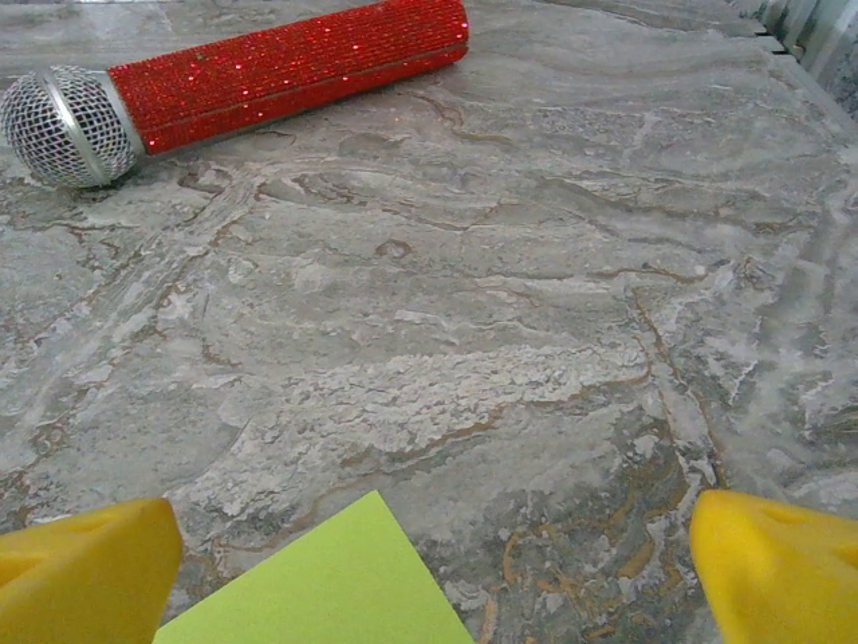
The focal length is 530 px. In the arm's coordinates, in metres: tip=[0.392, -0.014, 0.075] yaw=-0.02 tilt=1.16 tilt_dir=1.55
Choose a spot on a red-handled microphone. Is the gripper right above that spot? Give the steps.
Red-handled microphone: at (268, 74)
Spot straight below the gripper: (437, 600)
Error right in the picture ≈ -0.077 m
Error up in the picture ≈ 0.221 m
Picture right, in the arm's axes = (cos(yaw), sin(yaw)) = (cos(-0.02), sin(-0.02)) = (1.000, -0.020)
Picture up, in the arm's axes = (-sin(yaw), cos(yaw)) = (0.020, 1.000)
Move = error right × picture right + error up × picture up = -0.077 × (1.000, -0.020) + 0.221 × (0.020, 1.000) = (-0.073, 0.223) m
New position = tip + move = (0.392, -0.014) + (-0.073, 0.223) = (0.319, 0.209) m
Distance to move = √((-0.073)² + 0.223²) = 0.235 m
Lined up (within 0.02 m)? 0.235 ≥ 0.02, so no
